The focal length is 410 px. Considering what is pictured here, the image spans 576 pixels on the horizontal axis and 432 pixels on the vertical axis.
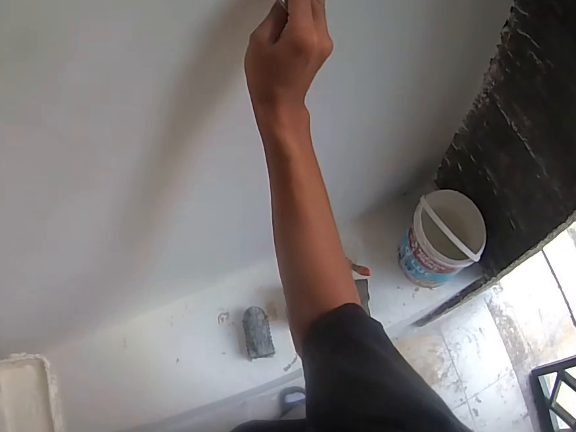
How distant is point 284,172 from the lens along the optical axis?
37.9 cm

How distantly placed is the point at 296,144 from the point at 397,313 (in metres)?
0.721

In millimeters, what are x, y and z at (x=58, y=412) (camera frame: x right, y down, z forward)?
(-267, 243, 391)

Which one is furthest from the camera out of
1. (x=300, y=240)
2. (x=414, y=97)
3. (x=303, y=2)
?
(x=414, y=97)

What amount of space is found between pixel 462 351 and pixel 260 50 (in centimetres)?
152.1

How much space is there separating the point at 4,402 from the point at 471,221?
37.81 inches

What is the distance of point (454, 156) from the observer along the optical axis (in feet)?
3.235

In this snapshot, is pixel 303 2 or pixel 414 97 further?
pixel 414 97

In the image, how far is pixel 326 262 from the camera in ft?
1.264

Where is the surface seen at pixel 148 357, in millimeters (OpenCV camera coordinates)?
(-334, 352, 910)

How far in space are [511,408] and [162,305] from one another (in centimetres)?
147.1

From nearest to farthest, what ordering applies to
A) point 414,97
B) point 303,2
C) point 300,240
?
point 303,2 < point 300,240 < point 414,97

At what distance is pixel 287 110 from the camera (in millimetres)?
360

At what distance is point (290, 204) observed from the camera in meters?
0.384

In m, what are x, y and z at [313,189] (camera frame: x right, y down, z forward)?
(0.025, -0.025, 0.386)

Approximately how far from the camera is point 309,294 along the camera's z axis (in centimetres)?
38.8

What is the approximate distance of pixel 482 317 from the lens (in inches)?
61.30

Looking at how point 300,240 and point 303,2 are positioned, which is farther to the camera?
point 300,240

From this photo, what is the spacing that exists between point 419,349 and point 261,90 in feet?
4.636

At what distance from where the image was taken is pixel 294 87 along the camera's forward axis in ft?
1.144

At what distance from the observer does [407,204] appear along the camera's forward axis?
43.55 inches

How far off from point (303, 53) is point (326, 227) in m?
0.165
